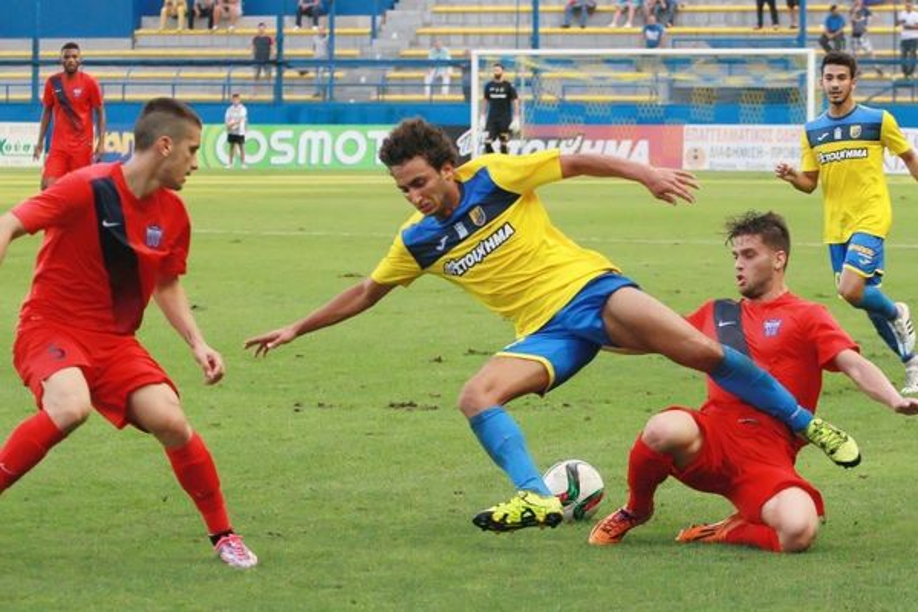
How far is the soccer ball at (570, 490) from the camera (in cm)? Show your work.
Edges: (560, 461), (590, 517)
Physical span ≈ 26.4 cm
Apparent span = √((590 − 560)² + (517 − 461)²) = 64 px
Focal length ≈ 1960 px
Distance = focal length × physical span / apparent span = 1960 × 26.4 / 64 = 808.5 cm
